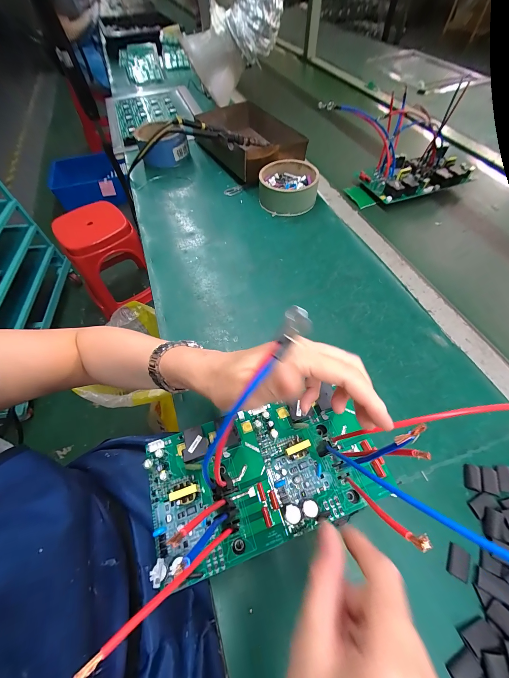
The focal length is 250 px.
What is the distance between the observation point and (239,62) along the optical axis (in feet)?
2.332

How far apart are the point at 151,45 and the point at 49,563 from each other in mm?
1986

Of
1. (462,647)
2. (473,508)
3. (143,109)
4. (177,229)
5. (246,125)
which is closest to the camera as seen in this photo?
(462,647)

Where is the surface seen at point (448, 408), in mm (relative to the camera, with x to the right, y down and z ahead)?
(239, 85, 313)

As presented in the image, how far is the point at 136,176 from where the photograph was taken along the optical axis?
0.643 meters

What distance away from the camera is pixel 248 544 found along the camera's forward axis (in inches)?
9.28

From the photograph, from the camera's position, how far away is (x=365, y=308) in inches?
15.77

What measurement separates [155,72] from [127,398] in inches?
53.53

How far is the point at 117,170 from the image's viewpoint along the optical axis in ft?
4.892

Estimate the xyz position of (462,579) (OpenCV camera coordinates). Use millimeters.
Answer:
(189, 219, 232)

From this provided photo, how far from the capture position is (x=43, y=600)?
0.486ft

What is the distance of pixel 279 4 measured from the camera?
2.093 feet

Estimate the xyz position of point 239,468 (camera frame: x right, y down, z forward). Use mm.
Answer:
(-16, 138, 270)

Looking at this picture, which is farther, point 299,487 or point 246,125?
point 246,125

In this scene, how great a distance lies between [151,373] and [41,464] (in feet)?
0.372

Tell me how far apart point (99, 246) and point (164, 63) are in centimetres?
89.9

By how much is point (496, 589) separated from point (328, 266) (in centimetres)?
42.6

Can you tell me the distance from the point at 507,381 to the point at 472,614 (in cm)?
26.0

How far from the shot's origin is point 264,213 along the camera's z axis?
54.3 cm

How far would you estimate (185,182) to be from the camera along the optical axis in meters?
0.623

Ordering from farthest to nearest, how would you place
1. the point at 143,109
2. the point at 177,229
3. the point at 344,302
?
the point at 143,109 > the point at 177,229 > the point at 344,302

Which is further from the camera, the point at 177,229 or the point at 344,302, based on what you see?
the point at 177,229
